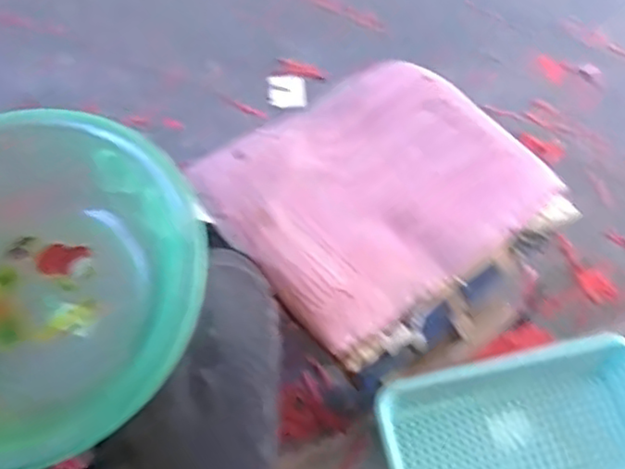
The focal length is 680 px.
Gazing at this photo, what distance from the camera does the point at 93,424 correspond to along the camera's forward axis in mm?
409

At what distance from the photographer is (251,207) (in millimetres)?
700

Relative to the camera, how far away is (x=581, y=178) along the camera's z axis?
1069mm

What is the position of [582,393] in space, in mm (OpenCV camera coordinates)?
(266, 155, 672)

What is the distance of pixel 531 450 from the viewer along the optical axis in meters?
0.662

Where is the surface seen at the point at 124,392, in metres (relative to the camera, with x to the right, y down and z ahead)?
(-0.114, 0.095, 0.420)

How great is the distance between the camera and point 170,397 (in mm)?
474

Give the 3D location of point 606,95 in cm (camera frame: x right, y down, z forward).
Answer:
(52.2, -24.7, 118.1)

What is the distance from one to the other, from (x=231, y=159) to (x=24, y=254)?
10.35 inches

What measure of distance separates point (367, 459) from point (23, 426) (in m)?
0.326

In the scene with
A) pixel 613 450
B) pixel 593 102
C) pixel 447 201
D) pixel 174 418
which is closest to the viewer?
pixel 174 418

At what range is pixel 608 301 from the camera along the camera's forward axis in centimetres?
94.4

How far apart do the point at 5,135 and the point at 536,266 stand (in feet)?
2.428

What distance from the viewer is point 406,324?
2.108 feet

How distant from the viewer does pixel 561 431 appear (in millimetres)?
666

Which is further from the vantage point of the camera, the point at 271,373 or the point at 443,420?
the point at 443,420

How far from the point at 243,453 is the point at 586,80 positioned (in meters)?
1.010

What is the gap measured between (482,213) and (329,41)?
0.682 m

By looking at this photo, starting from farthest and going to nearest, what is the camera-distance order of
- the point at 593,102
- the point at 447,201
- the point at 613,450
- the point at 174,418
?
the point at 593,102 → the point at 447,201 → the point at 613,450 → the point at 174,418

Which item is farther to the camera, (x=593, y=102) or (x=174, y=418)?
(x=593, y=102)

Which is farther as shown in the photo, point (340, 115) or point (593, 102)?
point (593, 102)

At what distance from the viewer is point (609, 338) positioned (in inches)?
26.68

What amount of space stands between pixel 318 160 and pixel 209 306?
275mm
